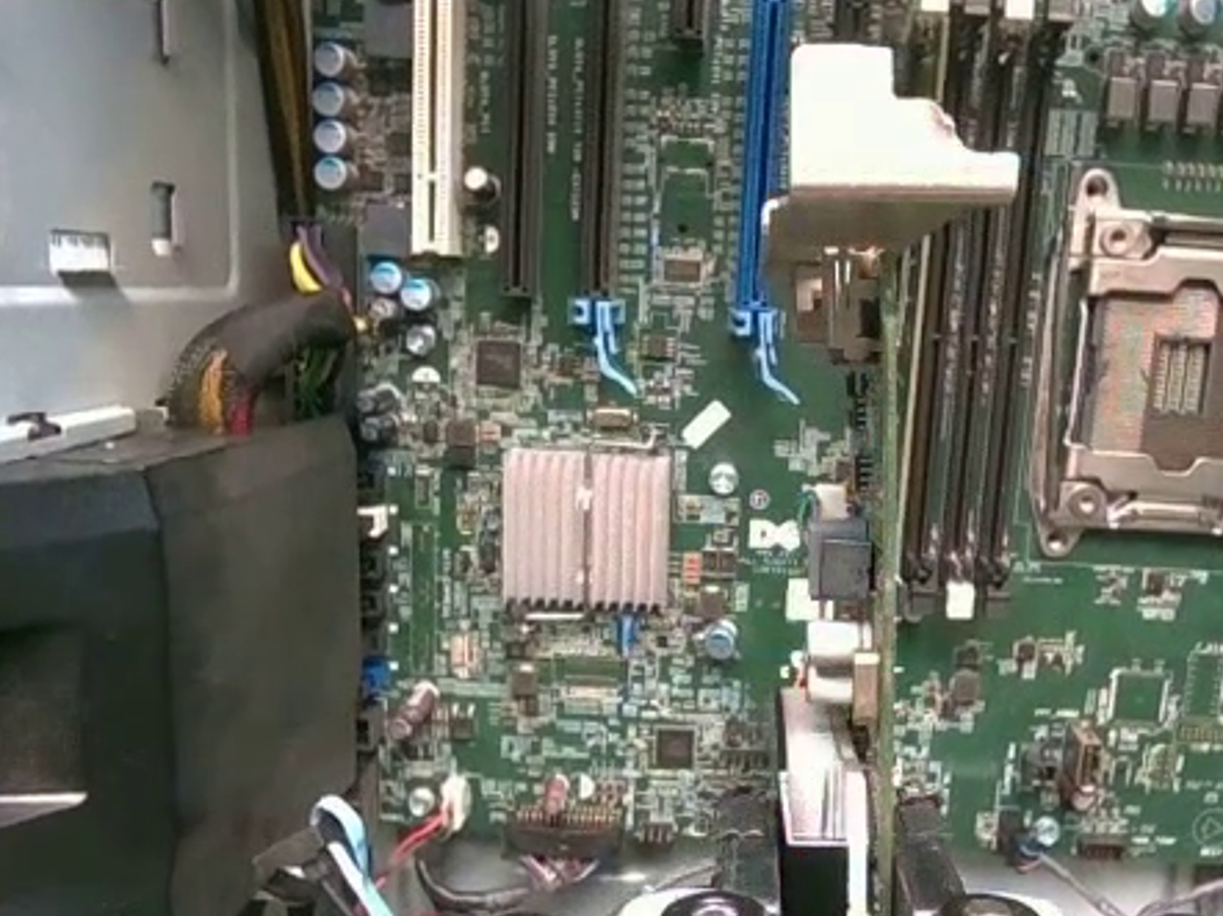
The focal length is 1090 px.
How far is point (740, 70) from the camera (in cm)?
27.7
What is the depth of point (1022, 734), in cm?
31.4
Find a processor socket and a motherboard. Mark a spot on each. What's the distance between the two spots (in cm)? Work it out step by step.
Processor socket: pixel (1182, 322), depth ≈ 28.8 cm
Motherboard: pixel (1133, 438), depth ≈ 29.4 cm
Offset in the image plane ≈ 3.3 cm
Depth offset = 29.4 - 28.8 = 0.6 cm
Straight-line distance = √(offset in the image plane² + depth offset²) = √(3.3² + 0.6²) = 3.4 cm
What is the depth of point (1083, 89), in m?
0.279
